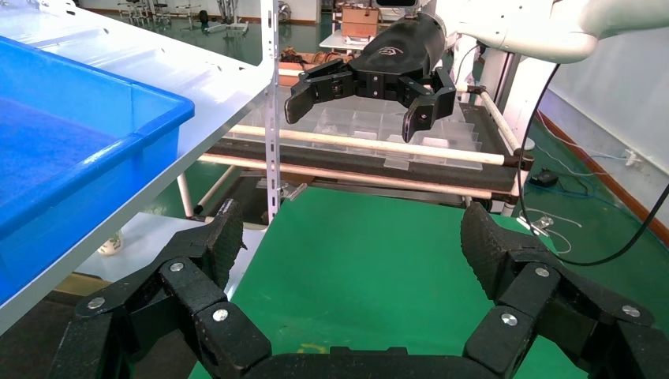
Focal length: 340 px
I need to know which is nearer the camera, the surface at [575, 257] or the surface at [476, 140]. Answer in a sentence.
It looks like the surface at [476, 140] is nearer.

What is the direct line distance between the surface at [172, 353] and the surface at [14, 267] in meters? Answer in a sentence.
It's about 0.398 metres.

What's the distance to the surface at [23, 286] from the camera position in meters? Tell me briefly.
0.221 metres.

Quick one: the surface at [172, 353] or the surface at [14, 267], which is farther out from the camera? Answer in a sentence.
That would be the surface at [172, 353].

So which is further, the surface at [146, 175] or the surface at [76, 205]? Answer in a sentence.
The surface at [146, 175] is further away.

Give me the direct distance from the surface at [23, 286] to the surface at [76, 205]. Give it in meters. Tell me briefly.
Somewhere around 0.060 metres.

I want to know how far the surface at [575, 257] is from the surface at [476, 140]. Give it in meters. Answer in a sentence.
My estimate is 1.235 metres.

